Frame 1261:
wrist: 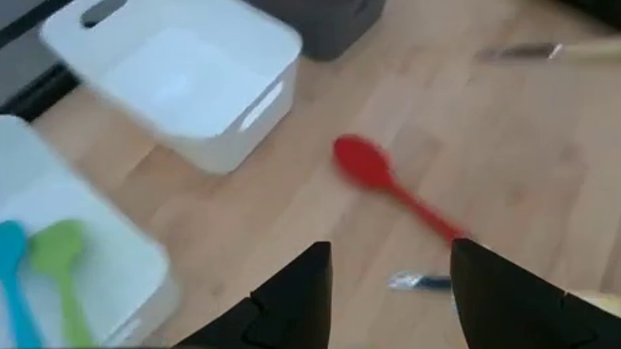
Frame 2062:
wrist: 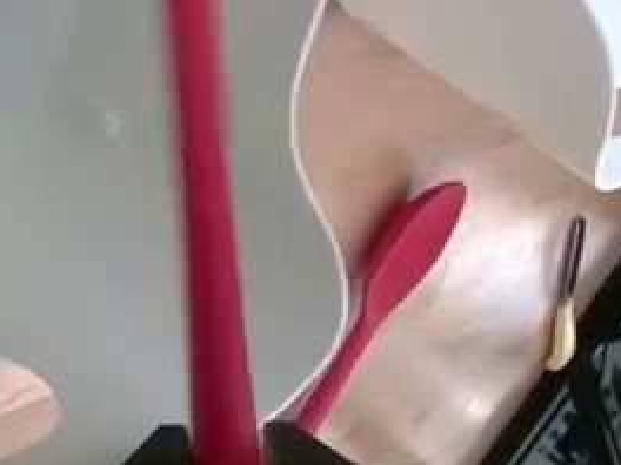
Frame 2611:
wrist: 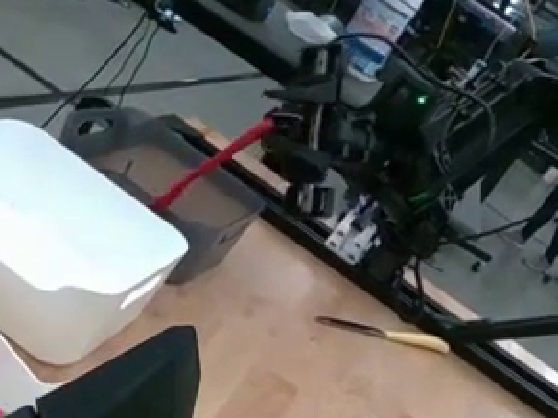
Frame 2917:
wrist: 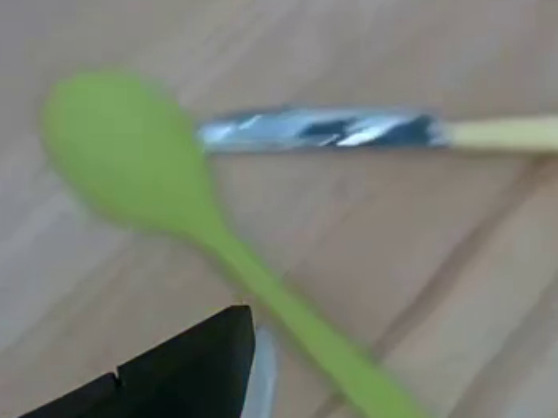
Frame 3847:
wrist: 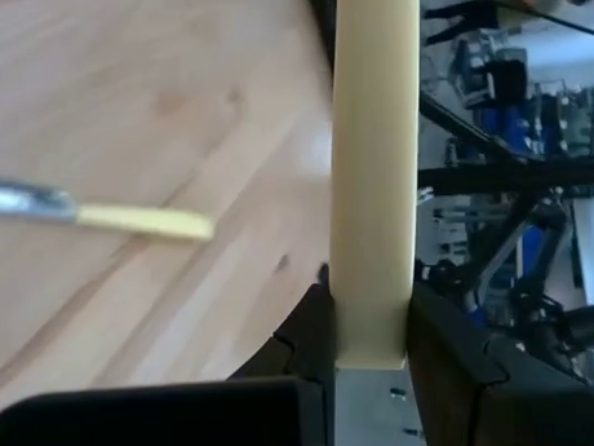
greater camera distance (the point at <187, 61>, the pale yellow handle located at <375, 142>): the point at <187, 61>
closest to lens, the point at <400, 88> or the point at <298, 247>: the point at <400, 88>
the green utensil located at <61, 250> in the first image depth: 13.2 inches
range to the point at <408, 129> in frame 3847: 3.5 inches
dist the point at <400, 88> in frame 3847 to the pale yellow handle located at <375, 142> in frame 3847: 0.5 inches
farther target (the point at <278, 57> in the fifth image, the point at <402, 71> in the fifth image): the point at <278, 57> in the fifth image
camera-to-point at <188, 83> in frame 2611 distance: 147.2 inches
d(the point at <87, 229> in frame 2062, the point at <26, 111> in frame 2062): 1.7 inches
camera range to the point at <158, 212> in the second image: 8.0 inches
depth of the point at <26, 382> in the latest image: 8.7 inches
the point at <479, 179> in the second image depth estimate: 13.5 inches
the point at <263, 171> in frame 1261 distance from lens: 16.2 inches
